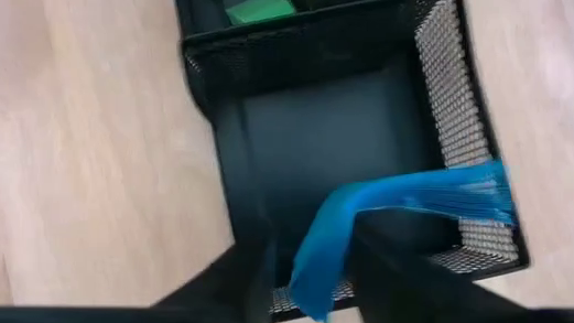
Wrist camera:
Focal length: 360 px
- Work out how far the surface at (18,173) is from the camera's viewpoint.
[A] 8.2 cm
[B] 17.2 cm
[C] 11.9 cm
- B
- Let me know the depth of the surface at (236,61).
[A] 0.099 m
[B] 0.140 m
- B
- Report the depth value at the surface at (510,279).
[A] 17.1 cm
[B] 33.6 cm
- A
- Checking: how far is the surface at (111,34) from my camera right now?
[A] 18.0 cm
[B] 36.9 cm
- A
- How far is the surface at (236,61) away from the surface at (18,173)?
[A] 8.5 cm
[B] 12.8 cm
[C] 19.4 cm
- B
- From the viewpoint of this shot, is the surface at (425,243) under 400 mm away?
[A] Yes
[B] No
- A
